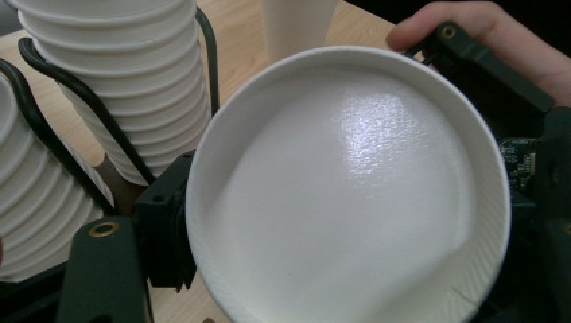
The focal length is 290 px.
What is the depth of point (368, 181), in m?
0.075
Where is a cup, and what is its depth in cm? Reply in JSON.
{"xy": [296, 19], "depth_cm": 28.0}
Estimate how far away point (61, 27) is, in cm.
13.0
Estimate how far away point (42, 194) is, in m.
0.152
